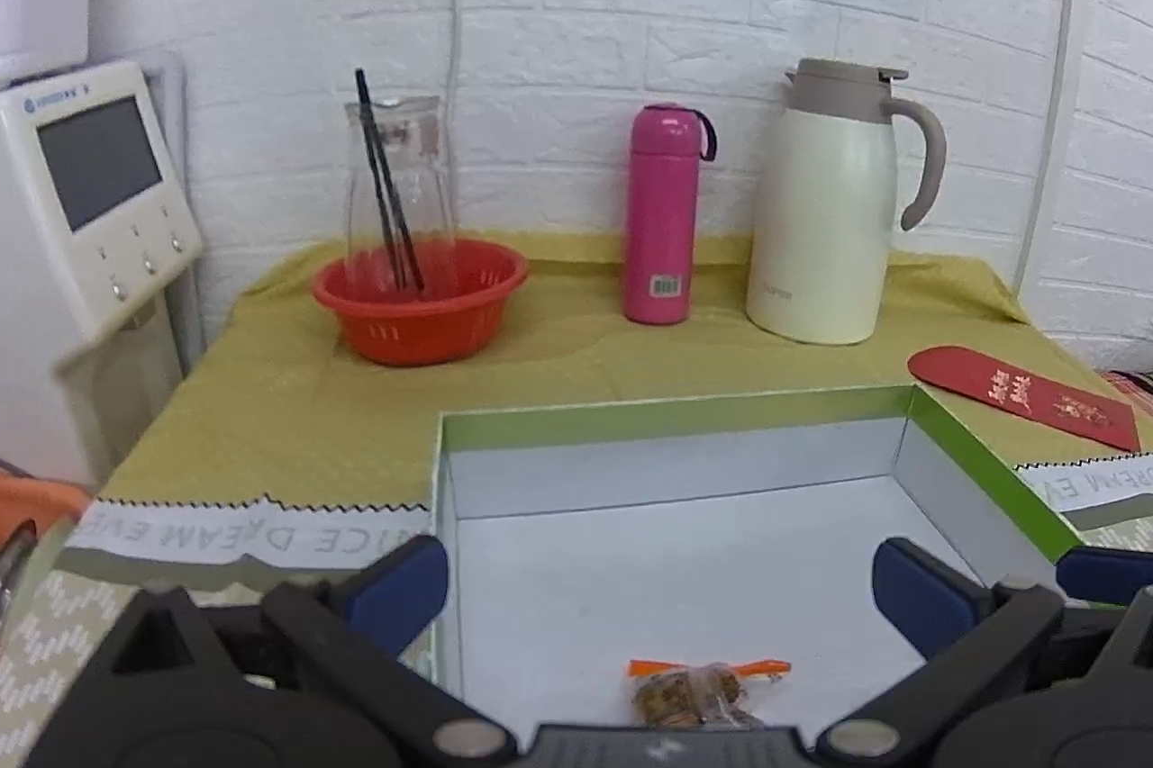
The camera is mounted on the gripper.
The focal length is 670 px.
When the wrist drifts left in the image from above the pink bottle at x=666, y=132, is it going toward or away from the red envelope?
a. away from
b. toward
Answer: a. away from
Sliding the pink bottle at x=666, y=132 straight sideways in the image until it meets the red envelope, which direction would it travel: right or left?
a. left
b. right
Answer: b. right
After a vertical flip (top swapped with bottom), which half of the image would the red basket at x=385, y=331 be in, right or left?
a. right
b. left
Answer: b. left
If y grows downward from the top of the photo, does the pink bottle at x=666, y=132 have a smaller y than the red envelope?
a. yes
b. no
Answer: a. yes
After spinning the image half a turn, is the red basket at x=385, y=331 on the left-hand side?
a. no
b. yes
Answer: a. no
